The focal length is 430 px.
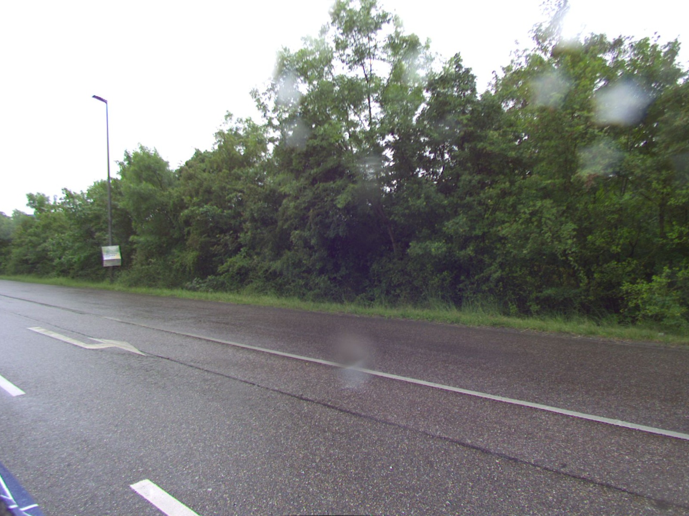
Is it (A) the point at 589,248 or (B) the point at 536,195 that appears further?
(B) the point at 536,195

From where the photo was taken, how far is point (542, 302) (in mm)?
10044

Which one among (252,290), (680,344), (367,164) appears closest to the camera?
(680,344)

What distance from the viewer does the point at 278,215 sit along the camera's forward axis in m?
16.3

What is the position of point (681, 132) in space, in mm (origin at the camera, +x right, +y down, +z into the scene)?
(6293, -2283, 8164)

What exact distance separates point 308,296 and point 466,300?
5065 millimetres

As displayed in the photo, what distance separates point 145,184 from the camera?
20404 millimetres

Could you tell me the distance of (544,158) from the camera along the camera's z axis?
1095 cm

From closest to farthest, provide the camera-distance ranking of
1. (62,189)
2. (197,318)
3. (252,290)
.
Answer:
(197,318) → (252,290) → (62,189)

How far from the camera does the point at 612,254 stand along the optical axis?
9456 mm

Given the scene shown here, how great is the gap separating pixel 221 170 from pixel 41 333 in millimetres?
14210

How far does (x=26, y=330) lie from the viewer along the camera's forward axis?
30.2ft

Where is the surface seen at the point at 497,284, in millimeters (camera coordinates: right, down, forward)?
(3564, 605, 10094)

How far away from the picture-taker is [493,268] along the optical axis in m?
10.1

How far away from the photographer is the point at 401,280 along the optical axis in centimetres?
1191

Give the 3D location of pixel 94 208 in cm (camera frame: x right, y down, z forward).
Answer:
(-1599, -308, 2712)

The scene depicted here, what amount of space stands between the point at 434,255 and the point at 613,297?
4059 millimetres

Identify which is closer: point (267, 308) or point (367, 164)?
point (367, 164)

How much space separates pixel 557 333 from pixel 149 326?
861 centimetres

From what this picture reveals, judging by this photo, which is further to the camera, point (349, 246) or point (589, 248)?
point (349, 246)

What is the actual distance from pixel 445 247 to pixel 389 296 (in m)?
3.10

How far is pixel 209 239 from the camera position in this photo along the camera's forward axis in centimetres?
1926

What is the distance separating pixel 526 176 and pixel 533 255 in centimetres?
292
